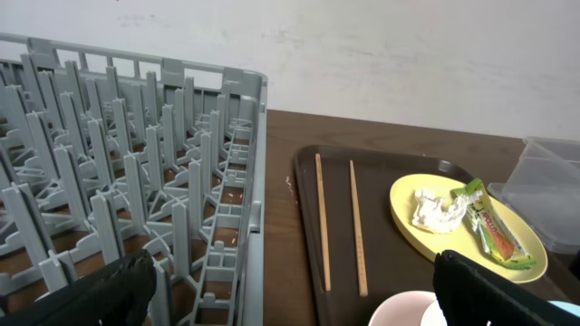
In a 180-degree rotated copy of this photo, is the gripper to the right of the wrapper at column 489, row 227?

Yes.

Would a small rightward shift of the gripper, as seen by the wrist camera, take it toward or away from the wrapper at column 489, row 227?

Toward.

